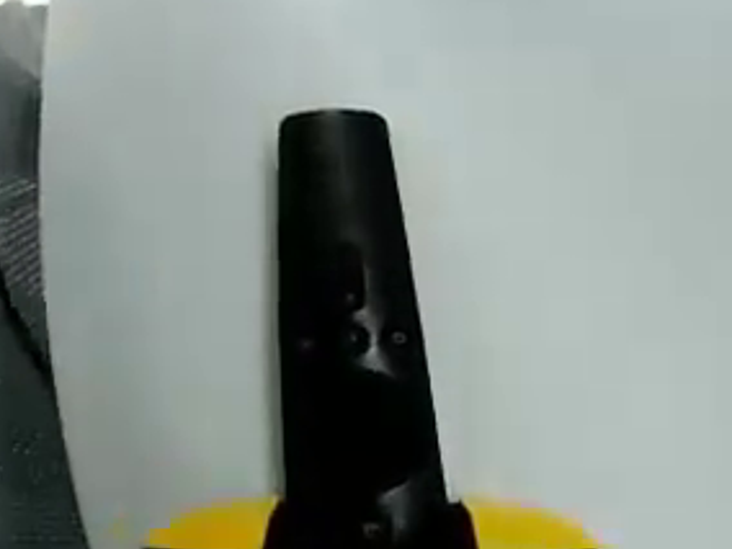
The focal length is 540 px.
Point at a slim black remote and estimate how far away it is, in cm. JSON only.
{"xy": [367, 511], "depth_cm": 11.3}
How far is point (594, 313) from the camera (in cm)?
14.9
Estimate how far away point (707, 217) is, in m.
0.164
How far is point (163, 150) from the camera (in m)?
0.193
